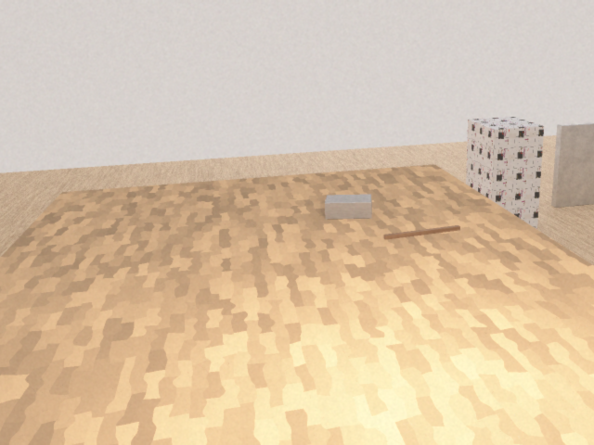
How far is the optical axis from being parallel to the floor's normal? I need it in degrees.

72°.

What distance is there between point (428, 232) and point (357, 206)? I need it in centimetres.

16 centimeters.

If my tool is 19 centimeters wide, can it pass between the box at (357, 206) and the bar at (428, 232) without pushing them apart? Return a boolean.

False

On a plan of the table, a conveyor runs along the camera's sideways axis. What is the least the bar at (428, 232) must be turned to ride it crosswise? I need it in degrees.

79°.

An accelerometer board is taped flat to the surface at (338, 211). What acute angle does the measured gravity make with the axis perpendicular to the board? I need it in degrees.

90°.

